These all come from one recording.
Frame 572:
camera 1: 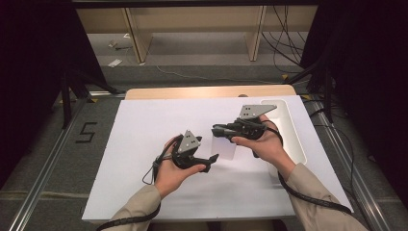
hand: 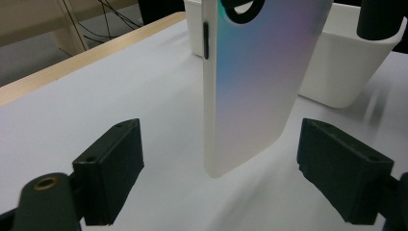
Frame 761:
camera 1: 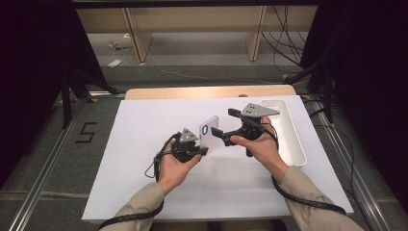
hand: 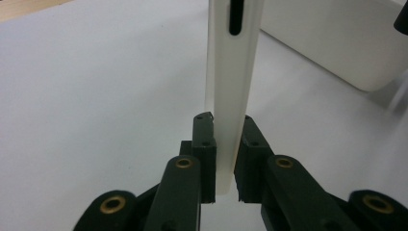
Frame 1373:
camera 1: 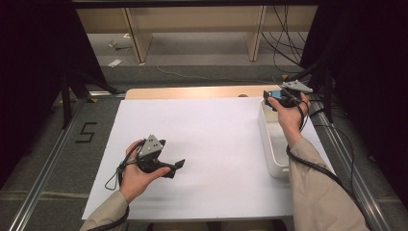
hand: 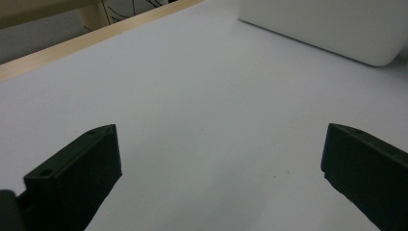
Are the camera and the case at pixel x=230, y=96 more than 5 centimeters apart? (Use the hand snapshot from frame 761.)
yes
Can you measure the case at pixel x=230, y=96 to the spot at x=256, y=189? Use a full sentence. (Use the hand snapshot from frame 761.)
The case at pixel x=230, y=96 and the spot at x=256, y=189 are 4.0 centimeters apart.
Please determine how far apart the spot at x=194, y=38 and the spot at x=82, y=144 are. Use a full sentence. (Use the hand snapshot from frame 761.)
The distance of the spot at x=194, y=38 from the spot at x=82, y=144 is about 18.9 centimeters.
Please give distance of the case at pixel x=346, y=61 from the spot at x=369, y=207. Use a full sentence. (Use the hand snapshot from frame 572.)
Going straight from the case at pixel x=346, y=61 to the spot at x=369, y=207 covers 20.4 centimeters.
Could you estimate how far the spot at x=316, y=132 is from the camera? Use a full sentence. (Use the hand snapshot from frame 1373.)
Measured from the camera, the spot at x=316, y=132 is 22.6 centimeters away.
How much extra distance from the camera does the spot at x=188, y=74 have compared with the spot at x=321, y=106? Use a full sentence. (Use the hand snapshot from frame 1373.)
Measured from the camera, the spot at x=188, y=74 sits behind the spot at x=321, y=106 by 4.4 centimeters.
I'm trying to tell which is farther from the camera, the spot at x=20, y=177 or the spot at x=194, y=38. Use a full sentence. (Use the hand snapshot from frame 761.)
Depth comparison of the spot at x=20, y=177 and the spot at x=194, y=38: the farther is the spot at x=194, y=38.
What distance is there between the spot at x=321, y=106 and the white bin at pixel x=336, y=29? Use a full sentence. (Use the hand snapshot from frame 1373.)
The direct distance between the spot at x=321, y=106 and the white bin at pixel x=336, y=29 works out to 13.3 centimeters.
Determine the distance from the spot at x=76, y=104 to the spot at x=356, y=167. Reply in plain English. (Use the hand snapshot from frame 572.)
Straight-line distance, the spot at x=76, y=104 to the spot at x=356, y=167: 32.0 centimeters.
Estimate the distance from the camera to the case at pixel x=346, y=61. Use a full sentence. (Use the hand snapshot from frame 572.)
Seen from the camera, the case at pixel x=346, y=61 lies at a depth of 22.3 centimeters.
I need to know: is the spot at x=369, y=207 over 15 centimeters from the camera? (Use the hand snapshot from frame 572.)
no
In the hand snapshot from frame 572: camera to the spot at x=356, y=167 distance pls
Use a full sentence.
Seen from the camera, the spot at x=356, y=167 lies at a depth of 6.7 centimeters.
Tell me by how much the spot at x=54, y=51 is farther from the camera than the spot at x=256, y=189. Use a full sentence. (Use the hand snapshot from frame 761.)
The range offset of the spot at x=54, y=51 beyond the spot at x=256, y=189 is 15.7 centimeters.
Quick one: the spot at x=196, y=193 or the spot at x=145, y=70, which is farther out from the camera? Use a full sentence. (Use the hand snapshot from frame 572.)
Between the spot at x=196, y=193 and the spot at x=145, y=70, the one that lies farther from the camera is the spot at x=145, y=70.
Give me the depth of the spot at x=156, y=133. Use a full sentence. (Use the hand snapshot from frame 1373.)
The distance between the lens and the spot at x=156, y=133 is 22.4 centimeters.
